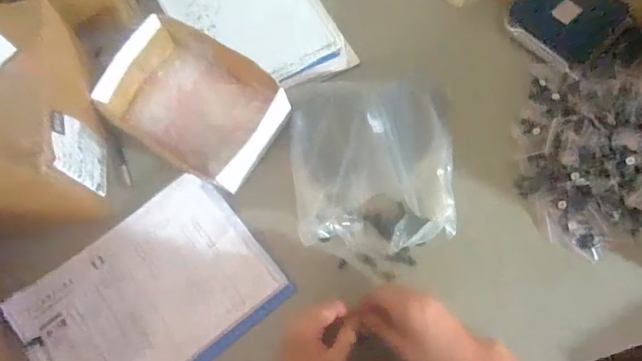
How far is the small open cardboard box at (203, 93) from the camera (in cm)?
56.6
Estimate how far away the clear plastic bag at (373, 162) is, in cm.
53.7
